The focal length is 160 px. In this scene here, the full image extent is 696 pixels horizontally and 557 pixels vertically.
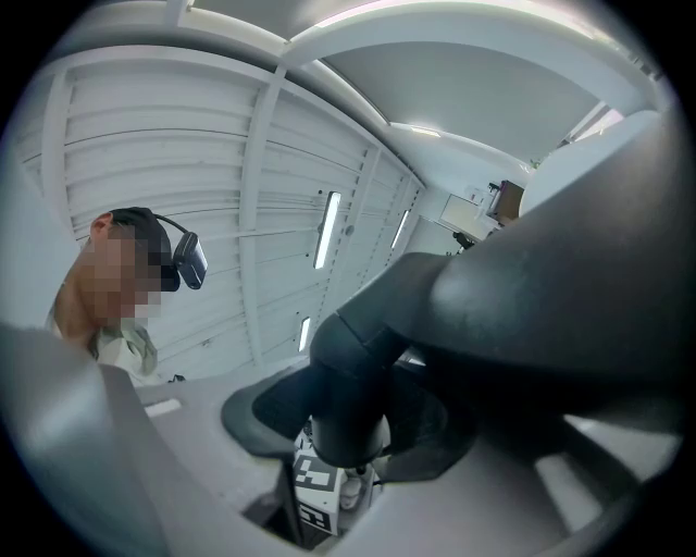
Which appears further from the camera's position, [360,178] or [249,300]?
[360,178]

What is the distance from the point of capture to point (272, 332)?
306.4 cm

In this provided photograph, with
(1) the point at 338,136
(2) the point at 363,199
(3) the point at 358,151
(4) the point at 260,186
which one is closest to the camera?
(4) the point at 260,186

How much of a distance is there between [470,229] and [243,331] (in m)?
6.354

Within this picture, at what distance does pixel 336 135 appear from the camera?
1847 millimetres

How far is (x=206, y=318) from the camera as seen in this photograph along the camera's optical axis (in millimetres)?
1742

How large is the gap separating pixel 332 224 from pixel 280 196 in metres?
0.809

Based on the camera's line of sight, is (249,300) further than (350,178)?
No

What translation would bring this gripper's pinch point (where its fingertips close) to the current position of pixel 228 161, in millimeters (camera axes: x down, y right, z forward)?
(-1156, -1121, 1029)

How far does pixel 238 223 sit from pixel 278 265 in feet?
3.047

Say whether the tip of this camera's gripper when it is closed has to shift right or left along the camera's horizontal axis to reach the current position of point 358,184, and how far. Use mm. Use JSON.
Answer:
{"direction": "right", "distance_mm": 181}

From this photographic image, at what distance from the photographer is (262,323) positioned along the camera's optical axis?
2.704 meters

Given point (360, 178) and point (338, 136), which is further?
point (360, 178)

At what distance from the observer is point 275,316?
114.61 inches

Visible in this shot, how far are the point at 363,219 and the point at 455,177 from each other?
2.222 m

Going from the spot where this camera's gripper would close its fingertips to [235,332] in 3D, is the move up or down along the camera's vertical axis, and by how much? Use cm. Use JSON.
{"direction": "down", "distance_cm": 82.5}

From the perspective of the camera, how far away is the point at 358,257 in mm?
4336

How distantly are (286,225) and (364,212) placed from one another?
1951mm

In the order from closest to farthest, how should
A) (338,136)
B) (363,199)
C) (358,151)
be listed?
(338,136) < (358,151) < (363,199)

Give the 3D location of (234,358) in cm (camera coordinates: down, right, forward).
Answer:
(148.1, -211.8, 248.7)

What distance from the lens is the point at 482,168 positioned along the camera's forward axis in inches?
67.67

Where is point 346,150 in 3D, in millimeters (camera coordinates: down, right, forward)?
(-1960, -37, 2130)

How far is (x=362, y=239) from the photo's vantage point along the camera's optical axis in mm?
4037

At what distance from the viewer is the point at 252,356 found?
2.908 metres

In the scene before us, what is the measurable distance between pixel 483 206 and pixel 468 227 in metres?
1.859

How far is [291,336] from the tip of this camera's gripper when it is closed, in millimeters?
4167

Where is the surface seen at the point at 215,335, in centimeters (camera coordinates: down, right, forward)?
(85.4, -198.8, 197.6)
